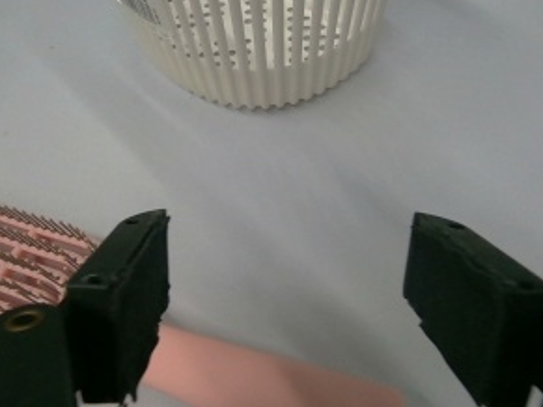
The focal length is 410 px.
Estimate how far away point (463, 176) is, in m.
0.18
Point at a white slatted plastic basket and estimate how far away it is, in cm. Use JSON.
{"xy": [258, 43], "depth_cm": 16.6}
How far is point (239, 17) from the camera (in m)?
0.16
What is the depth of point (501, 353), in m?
0.07
